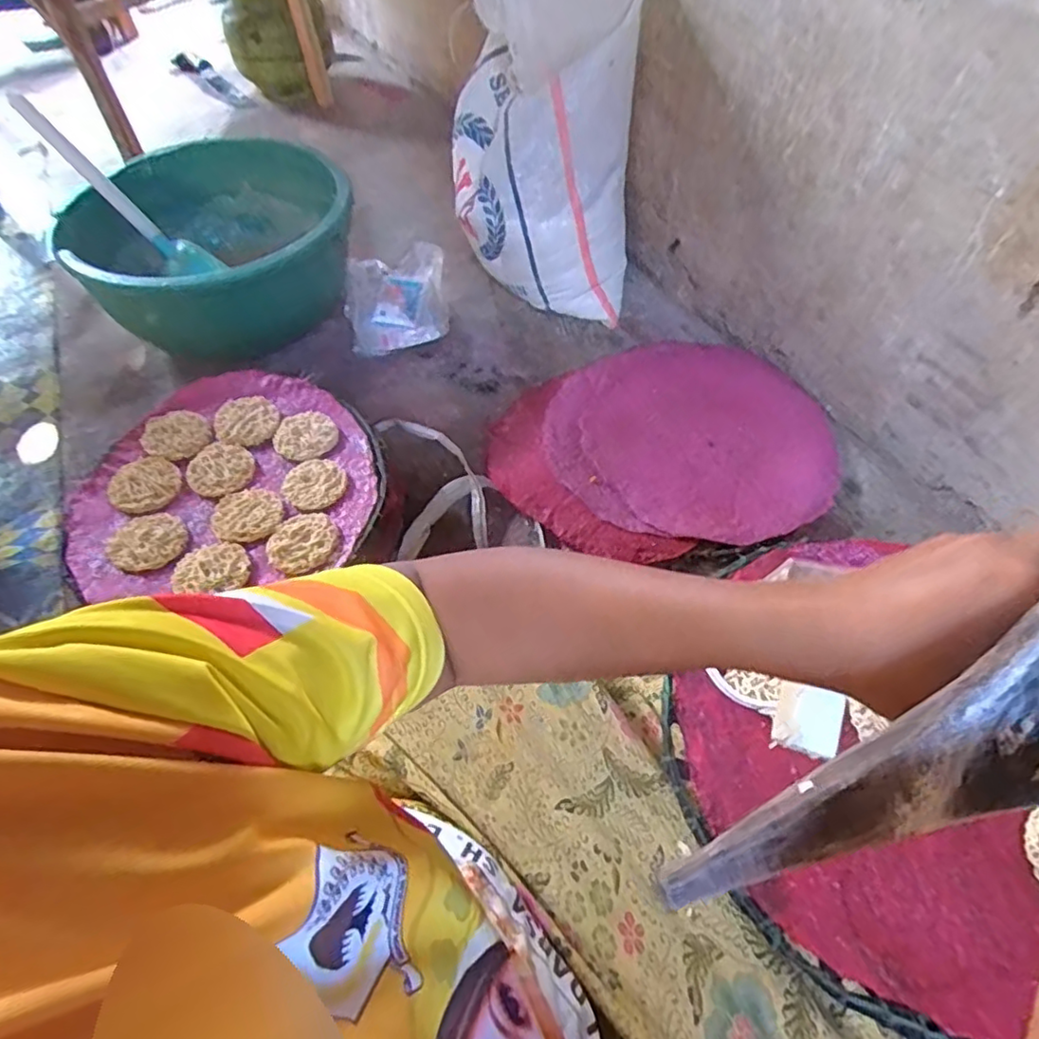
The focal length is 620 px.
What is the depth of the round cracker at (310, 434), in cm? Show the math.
Edge pixels: (272, 439), (340, 439)
Actual span ≈ 8.4 cm
Apparent span = 340 − 272 = 68 px
Distance from the camera = focal length × actual span ÷ apparent span = 620 × 8.4 ÷ 68 = 76.6 cm
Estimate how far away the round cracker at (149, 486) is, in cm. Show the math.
Edge pixels: (107, 485), (183, 485)
Actual span ≈ 8.8 cm
Apparent span = 183 − 107 = 76 px
Distance from the camera = focal length × actual span ÷ apparent span = 620 × 8.8 ÷ 76 = 71.8 cm
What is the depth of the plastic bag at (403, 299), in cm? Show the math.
Edge pixels: (415, 243), (415, 347)
Actual span ≈ 17.9 cm
Apparent span = 347 − 243 = 104 px
Distance from the camera = focal length × actual span ÷ apparent span = 620 × 17.9 ÷ 104 = 106.7 cm
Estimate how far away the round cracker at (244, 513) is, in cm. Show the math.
Edge pixels: (210, 517), (285, 517)
Actual span ≈ 8.4 cm
Apparent span = 285 − 210 = 75 px
Distance from the camera = focal length × actual span ÷ apparent span = 620 × 8.4 ÷ 75 = 69.4 cm
